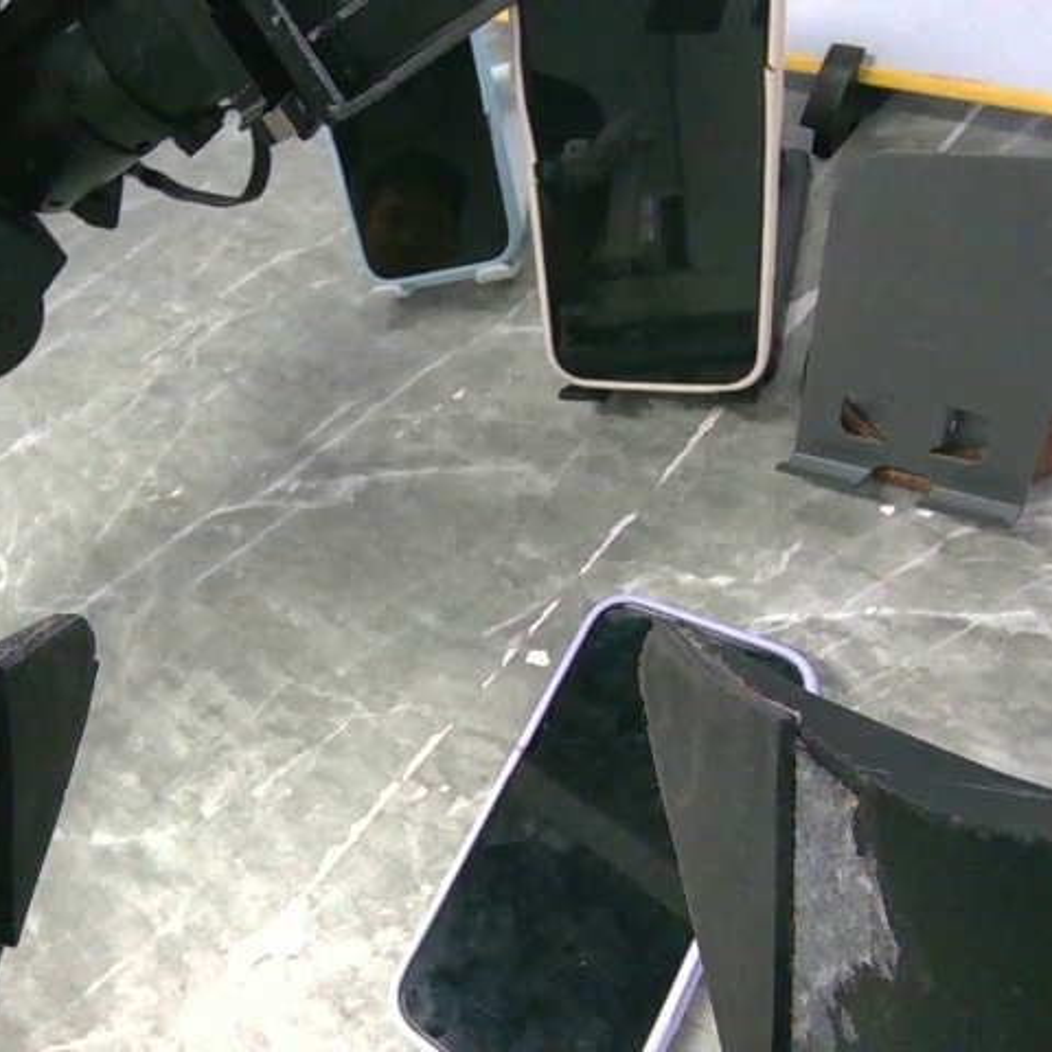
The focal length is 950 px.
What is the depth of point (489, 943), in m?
0.28
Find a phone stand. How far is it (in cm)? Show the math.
Pixel: (956, 360)
Endpoints: (938, 510), (1008, 159)
Apparent size = √((1008 - 938)² + (510 - 159)²) = 358 px
True size ≈ 9.9 cm
Depth = focal length × true size / apparent size = 950 × 9.9 / 358 = 26.3 cm
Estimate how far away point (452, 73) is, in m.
0.38
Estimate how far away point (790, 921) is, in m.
0.09
